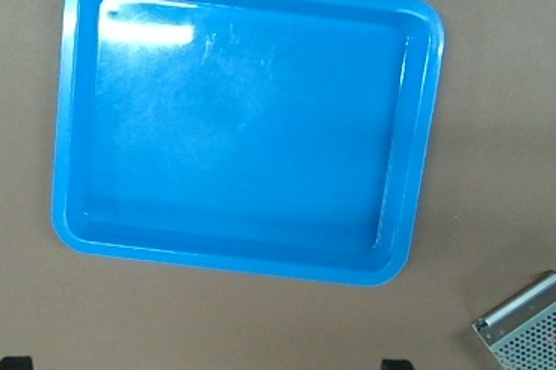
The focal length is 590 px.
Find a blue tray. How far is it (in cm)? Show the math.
Pixel: (244, 117)
Edges: (59, 102), (425, 145)
Span in the image = √((425 - 59)² + (145 - 102)²) = 369 px
Physical span ≈ 33.0 cm
Depth = focal length × physical span / span in the image = 590 × 33.0 / 369 = 52.8 cm
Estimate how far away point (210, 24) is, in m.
0.535
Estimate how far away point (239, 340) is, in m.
0.588
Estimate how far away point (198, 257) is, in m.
0.543
